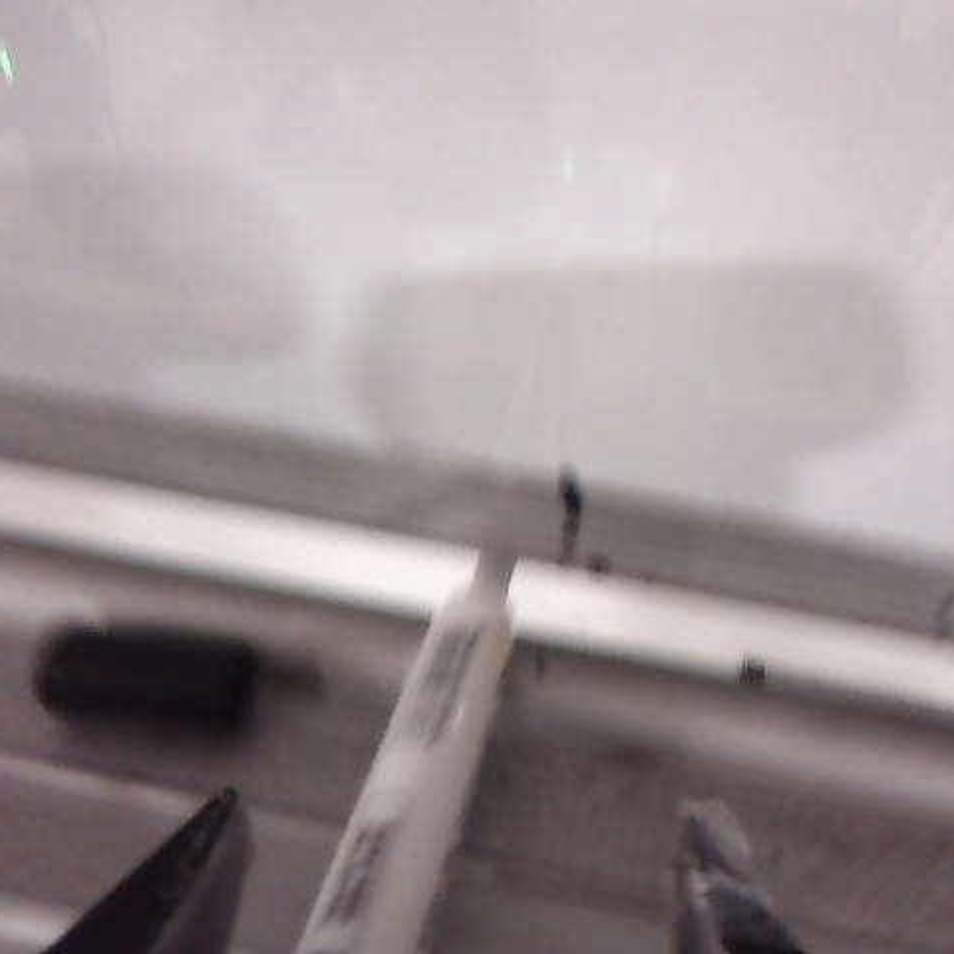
Prompt: How much lateral travel brings the tool tip in line with the whiteboard tray at [847, 656] (cm)? No need to be exact.
Response: Seen from the wrist camera, the whiteboard tray at [847, 656] is offset from the fingertips by 6 cm right.

Prompt: What's the along-axis gap between the gripper tips and the whiteboard tray at [847, 656] (cm)? No need to be exact.
Response: The gripper's remaining advance to be level with the whiteboard tray at [847, 656] is 5 cm.

